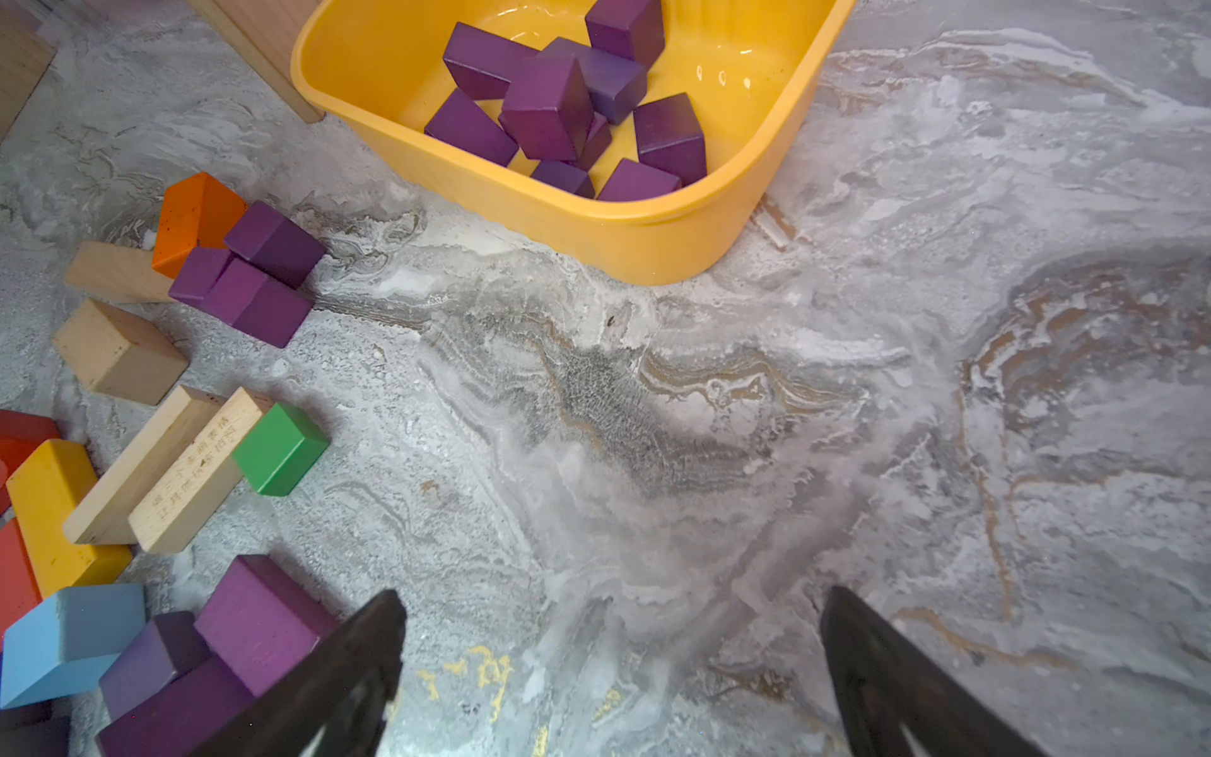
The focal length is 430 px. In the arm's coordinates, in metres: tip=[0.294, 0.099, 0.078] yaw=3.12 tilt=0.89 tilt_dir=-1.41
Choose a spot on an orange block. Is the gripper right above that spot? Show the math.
Orange block: at (204, 209)
Where the gripper would land: (647, 596)
Offset right in the image ~ -0.255 m
Offset up in the image ~ 0.190 m
Image right, in the arm's axes = (cos(yaw), sin(yaw)) = (cos(3.12), sin(3.12)) = (-1.000, 0.022)
Image up, in the arm's axes = (-sin(yaw), cos(yaw)) = (-0.022, -1.000)
Move = offset right * image right + offset up * image up = -0.255 * (-1.000, 0.022) + 0.190 * (-0.022, -1.000) = (0.251, -0.196) m
Target = tip + move = (0.294, 0.099) + (0.251, -0.196) = (0.545, -0.097) m
Distance to move = sqrt(0.251**2 + (-0.196)**2) = 0.318 m
Lined up (within 0.02 m)? 0.318 >= 0.02, so no
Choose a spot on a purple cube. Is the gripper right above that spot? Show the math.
Purple cube: at (670, 140)
Where the gripper would land: (647, 596)
Offset right in the image ~ 0.020 m
Offset up in the image ~ 0.172 m
Image right, in the arm's axes = (cos(yaw), sin(yaw)) = (cos(3.12), sin(3.12)) = (-1.000, 0.022)
Image up, in the arm's axes = (-sin(yaw), cos(yaw)) = (-0.022, -1.000)
Move = offset right * image right + offset up * image up = 0.020 * (-1.000, 0.022) + 0.172 * (-0.022, -1.000) = (-0.024, -0.172) m
Target = tip + move = (0.294, 0.099) + (-0.024, -0.172) = (0.270, -0.073) m
Distance to move = sqrt((-0.024)**2 + (-0.172)**2) = 0.174 m
Lined up (within 0.02 m)? 0.174 >= 0.02, so no
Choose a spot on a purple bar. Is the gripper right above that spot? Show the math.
Purple bar: at (481, 56)
Where the gripper would land: (647, 596)
Offset right in the image ~ -0.082 m
Offset up in the image ~ 0.257 m
Image right, in the arm's axes = (cos(yaw), sin(yaw)) = (cos(3.12), sin(3.12)) = (-1.000, 0.022)
Image up, in the arm's axes = (-sin(yaw), cos(yaw)) = (-0.022, -1.000)
Move = offset right * image right + offset up * image up = -0.082 * (-1.000, 0.022) + 0.257 * (-0.022, -1.000) = (0.076, -0.259) m
Target = tip + move = (0.294, 0.099) + (0.076, -0.259) = (0.370, -0.160) m
Distance to move = sqrt(0.076**2 + (-0.259)**2) = 0.270 m
Lined up (within 0.02 m)? 0.270 >= 0.02, so no
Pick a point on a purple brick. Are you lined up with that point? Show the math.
Purple brick: at (262, 624)
Where the gripper would land: (647, 596)
Offset right in the image ~ -0.155 m
Offset up in the image ~ -0.012 m
Image right, in the arm's axes = (cos(yaw), sin(yaw)) = (cos(3.12), sin(3.12)) = (-1.000, 0.022)
Image up, in the arm's axes = (-sin(yaw), cos(yaw)) = (-0.022, -1.000)
Move = offset right * image right + offset up * image up = -0.155 * (-1.000, 0.022) + (-0.012) * (-0.022, -1.000) = (0.155, 0.009) m
Target = tip + move = (0.294, 0.099) + (0.155, 0.009) = (0.449, 0.108) m
Distance to move = sqrt(0.155**2 + 0.009**2) = 0.155 m
Lined up (within 0.02 m)? 0.155 >= 0.02, so no
